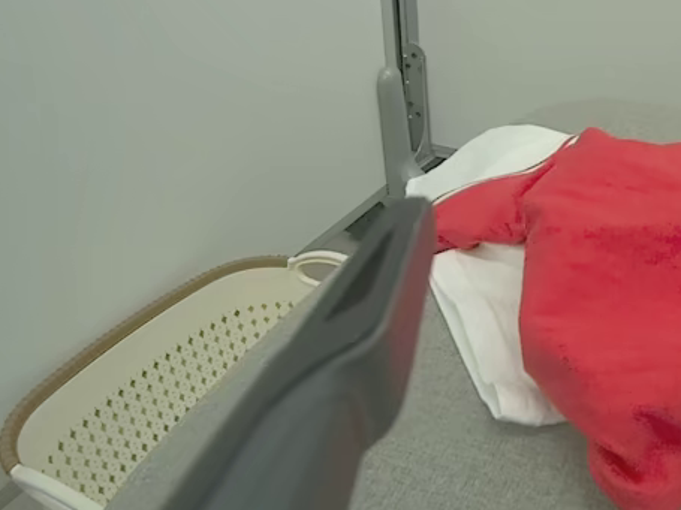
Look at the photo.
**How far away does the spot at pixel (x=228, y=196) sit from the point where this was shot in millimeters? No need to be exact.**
That's 788 mm.

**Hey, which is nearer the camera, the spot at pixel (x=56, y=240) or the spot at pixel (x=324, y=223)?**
Pretty sure it's the spot at pixel (x=56, y=240).

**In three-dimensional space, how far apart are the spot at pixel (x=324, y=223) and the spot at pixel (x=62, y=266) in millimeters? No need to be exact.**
roughly 340 mm

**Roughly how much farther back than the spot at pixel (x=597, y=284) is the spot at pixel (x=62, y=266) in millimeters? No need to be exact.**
Looks like 383 mm.

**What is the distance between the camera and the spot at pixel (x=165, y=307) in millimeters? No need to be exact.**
745 mm from the camera.

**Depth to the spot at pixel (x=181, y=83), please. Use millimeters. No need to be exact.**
705 mm from the camera.

